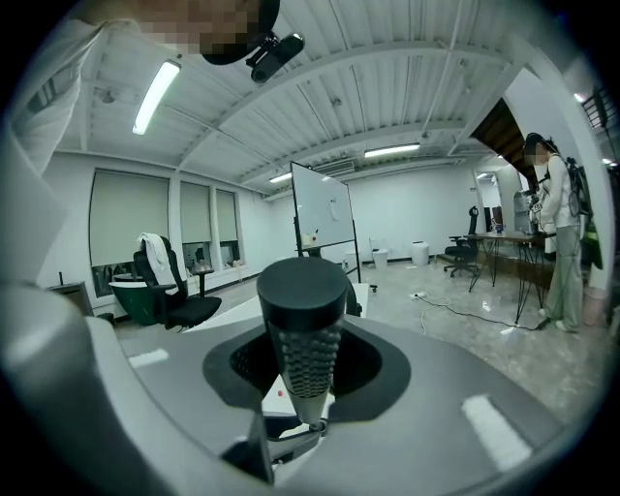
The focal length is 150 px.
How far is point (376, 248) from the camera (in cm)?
371.7
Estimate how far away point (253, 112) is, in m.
1.69
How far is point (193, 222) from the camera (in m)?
2.83
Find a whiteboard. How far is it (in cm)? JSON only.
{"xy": [322, 199], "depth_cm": 165.0}
